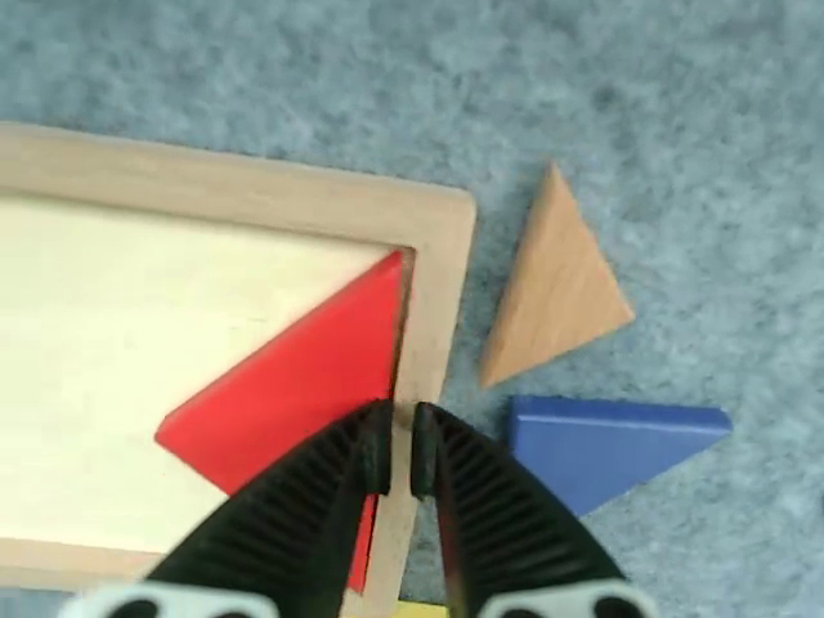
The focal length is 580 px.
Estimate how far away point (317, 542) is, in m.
0.086
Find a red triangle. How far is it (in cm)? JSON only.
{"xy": [301, 375], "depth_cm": 11.7}
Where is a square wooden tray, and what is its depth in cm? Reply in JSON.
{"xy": [233, 179], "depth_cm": 9.6}
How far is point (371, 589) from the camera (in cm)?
15.1
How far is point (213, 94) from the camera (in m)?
0.100
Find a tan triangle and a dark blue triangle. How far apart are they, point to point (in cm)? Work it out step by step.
Tan triangle: pixel (551, 286), depth ≈ 10.7 cm
Dark blue triangle: pixel (604, 443), depth ≈ 12.5 cm
Difference in the image plane ≈ 3.6 cm
Depth difference = 12.5 - 10.7 = 1.8 cm
Total distance = √(difference in the image plane² + depth difference²) = √(3.6² + 1.8²) = 4.0 cm
